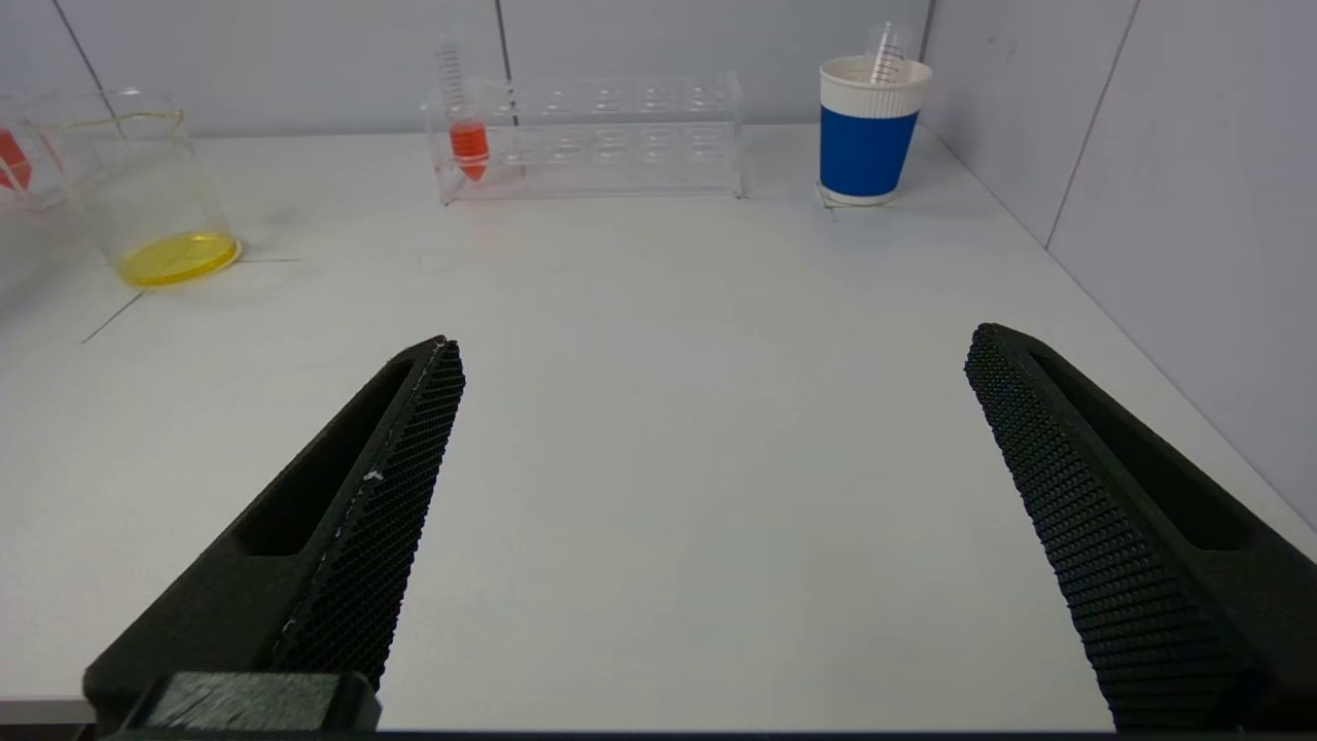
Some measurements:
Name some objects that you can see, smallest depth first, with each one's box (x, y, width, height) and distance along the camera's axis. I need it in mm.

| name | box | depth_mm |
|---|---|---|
| clear plastic cup | [21, 90, 220, 197] | 388 |
| blue paper cup | [820, 56, 111, 150] | 462 |
| clear plastic tube | [437, 34, 53, 147] | 509 |
| clear test tube rack | [423, 72, 319, 134] | 603 |
| clear plastic tube | [866, 21, 40, 63] | 617 |

